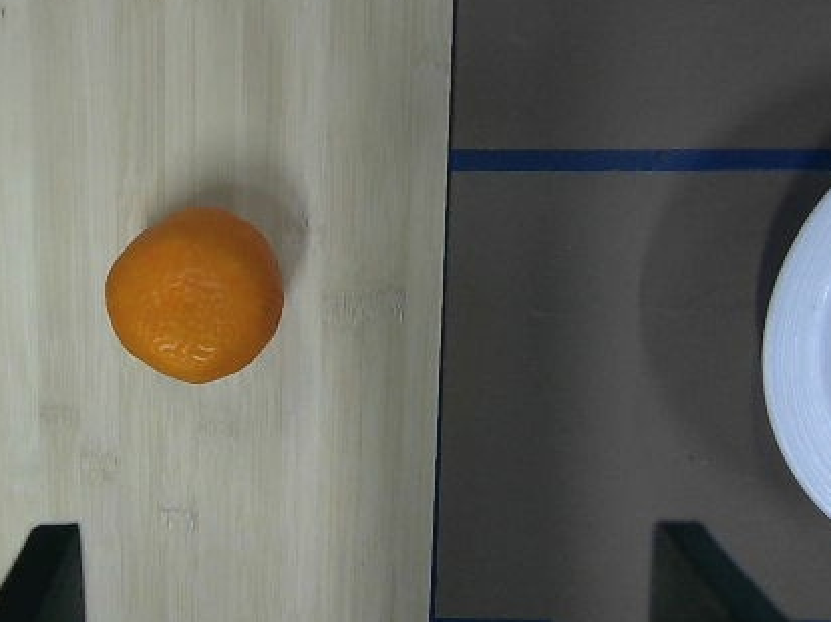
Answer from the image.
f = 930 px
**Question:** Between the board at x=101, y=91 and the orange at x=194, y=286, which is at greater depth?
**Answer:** The board is further.

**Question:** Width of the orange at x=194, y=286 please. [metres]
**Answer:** 0.071 metres, roughly.

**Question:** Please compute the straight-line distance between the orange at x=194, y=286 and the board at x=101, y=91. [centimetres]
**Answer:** Roughly 11.1 centimetres.

